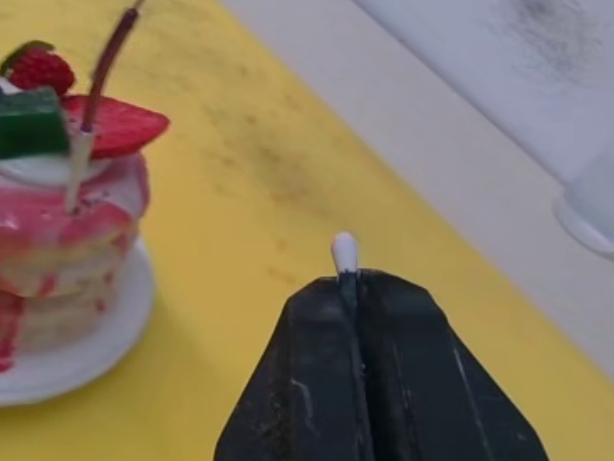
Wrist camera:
**From this vantage point, how far off is the match at (344, 252)?**
roughly 4.3 inches

**Which of the surface at (428, 205) and the cake at (12, 188) is at the front, depth-wise?**
the cake at (12, 188)

**How much distance separates the camera from the surface at (339, 393)?**
roughly 2.7 inches

**camera to the surface at (539, 86) distance pls**
roughly 26.4 inches

